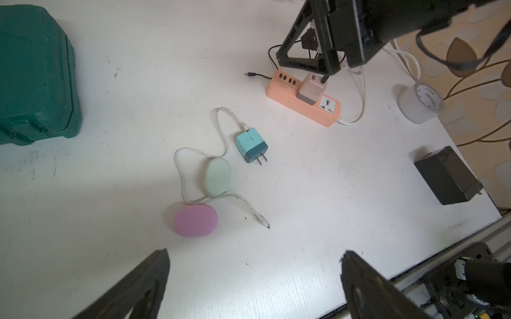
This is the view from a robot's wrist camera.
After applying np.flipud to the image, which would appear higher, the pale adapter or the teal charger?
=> the teal charger
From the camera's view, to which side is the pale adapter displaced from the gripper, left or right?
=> right
